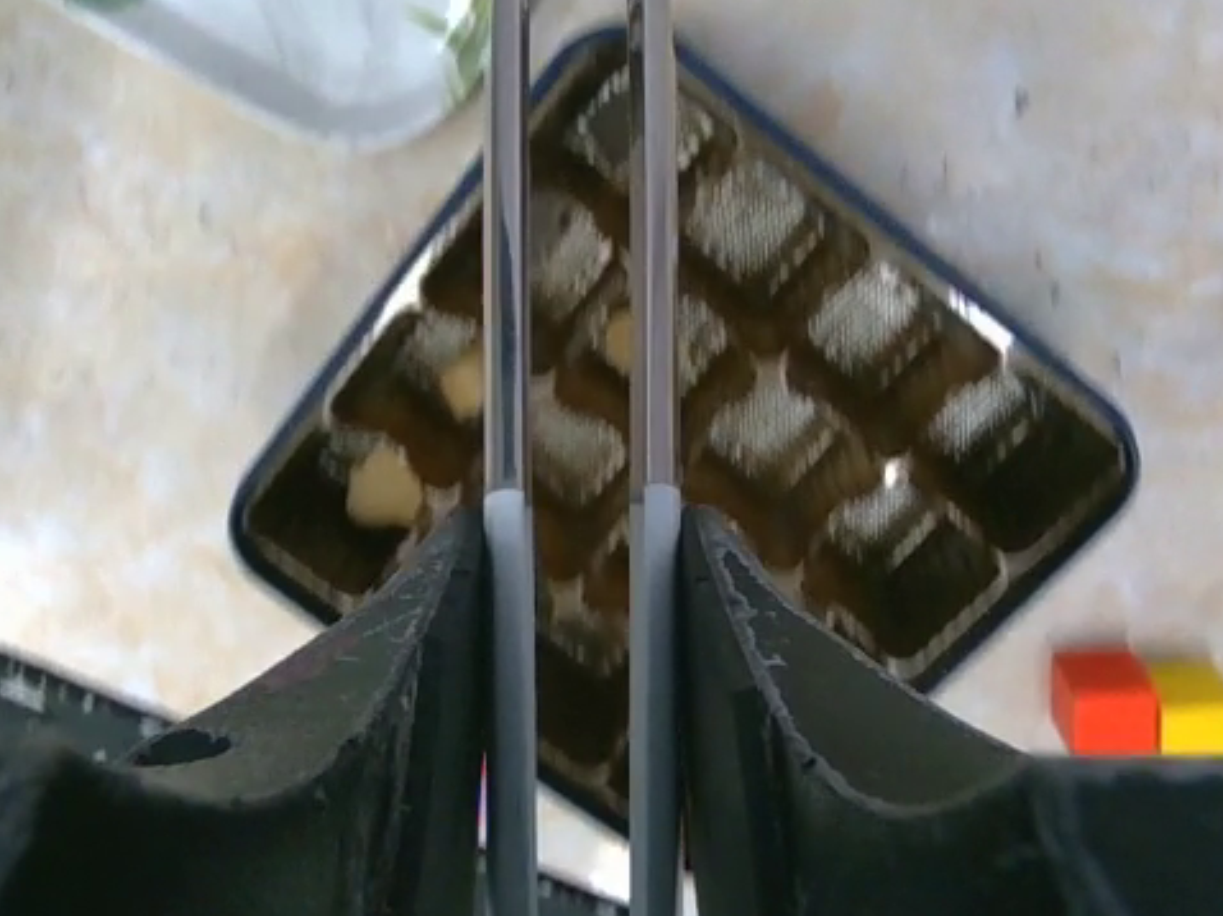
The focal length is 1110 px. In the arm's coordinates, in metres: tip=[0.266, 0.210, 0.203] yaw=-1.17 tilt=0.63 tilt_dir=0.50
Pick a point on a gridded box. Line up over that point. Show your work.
Gridded box: at (891, 252)
Where the gripper would land: (648, 291)
Error right in the image: about 0.062 m
Error up in the image: about 0.019 m
Image right, in the arm's axes = (cos(yaw), sin(yaw)) = (cos(-1.17), sin(-1.17)) = (0.390, -0.921)
Image up, in the arm's axes = (-sin(yaw), cos(yaw)) = (0.921, 0.390)
Move = error right * image right + error up * image up = 0.062 * (0.390, -0.921) + 0.019 * (0.921, 0.390) = (0.042, -0.050) m
Goal = tip + move = (0.266, 0.210) + (0.042, -0.050) = (0.308, 0.160) m
Length of the move = sqrt(0.042^2 + (-0.050)^2) = 0.065 m
Lined up to begin with (within 0.02 m)? 0.065 >= 0.02, so no
